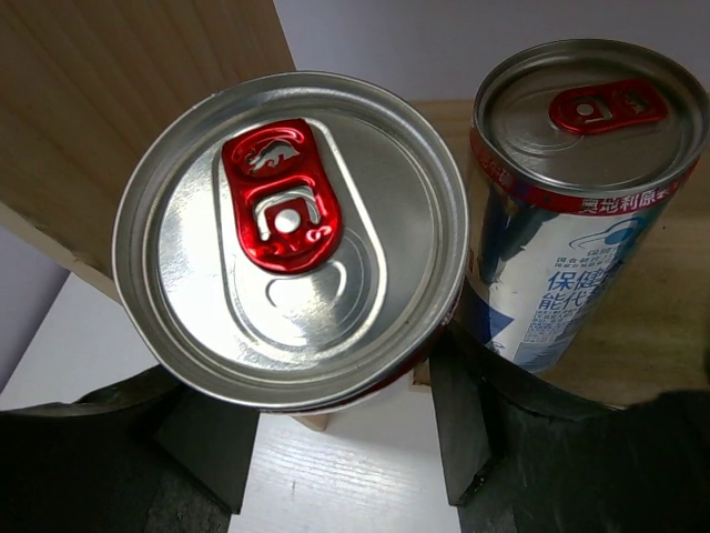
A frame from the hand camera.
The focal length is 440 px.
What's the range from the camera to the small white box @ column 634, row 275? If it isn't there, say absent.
absent
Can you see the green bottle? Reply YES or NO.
NO
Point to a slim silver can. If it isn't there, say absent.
column 294, row 239
